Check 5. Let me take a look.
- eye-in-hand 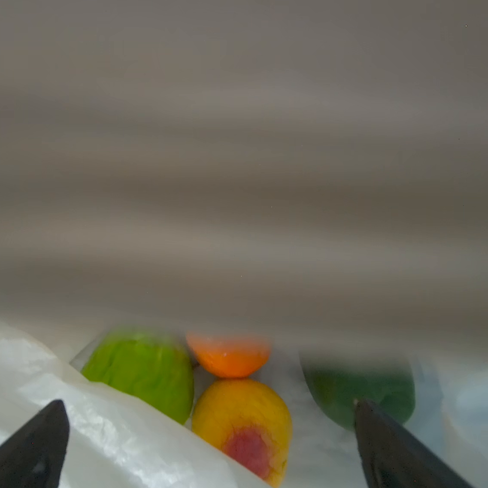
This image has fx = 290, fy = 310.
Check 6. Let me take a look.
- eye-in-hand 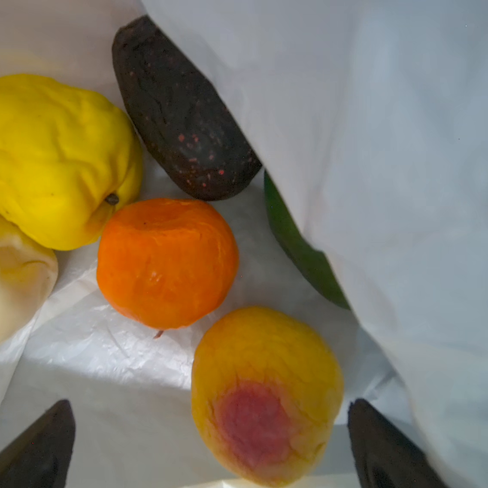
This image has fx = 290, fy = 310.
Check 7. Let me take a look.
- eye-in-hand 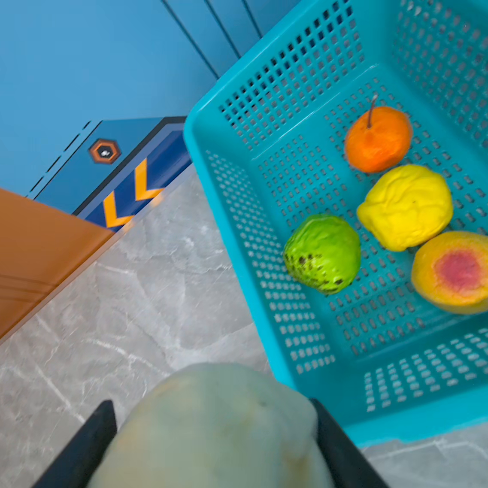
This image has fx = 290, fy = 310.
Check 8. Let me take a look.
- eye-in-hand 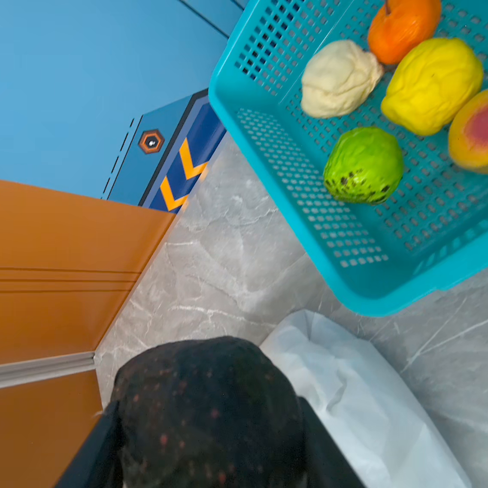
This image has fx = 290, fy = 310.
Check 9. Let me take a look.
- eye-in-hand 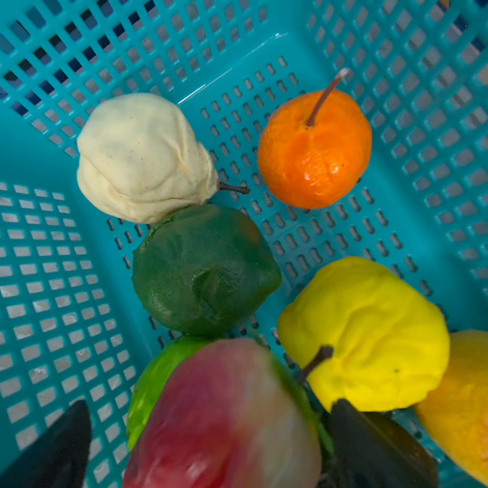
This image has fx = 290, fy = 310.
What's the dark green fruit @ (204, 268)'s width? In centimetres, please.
7.0
